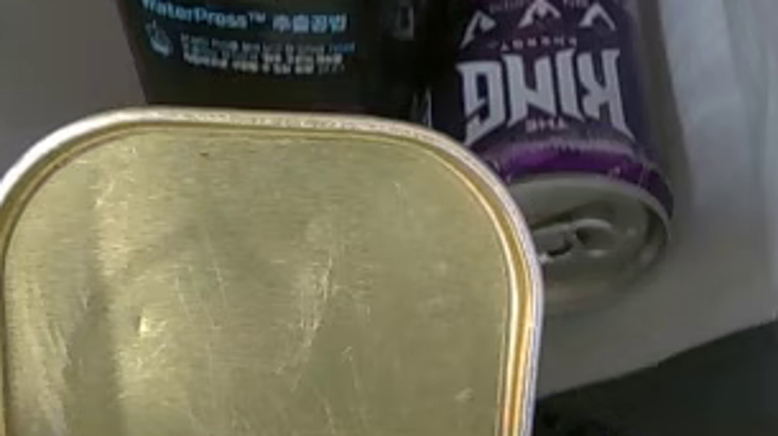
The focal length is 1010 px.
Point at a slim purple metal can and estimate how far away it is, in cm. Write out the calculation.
Location: (539, 47)
Edge pixels: (431, 44), (637, 7)
Span in pixels = sqrt((637 - 431)^2 + (44 - 7)^2) = 209 px
Physical span ≈ 5.1 cm
Depth = focal length * physical span / span in pixels = 1010 * 5.1 / 209 = 24.6 cm
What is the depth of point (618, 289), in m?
0.24
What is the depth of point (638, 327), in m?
0.24
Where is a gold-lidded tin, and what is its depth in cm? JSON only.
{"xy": [256, 330], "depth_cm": 9.8}
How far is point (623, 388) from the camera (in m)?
0.24
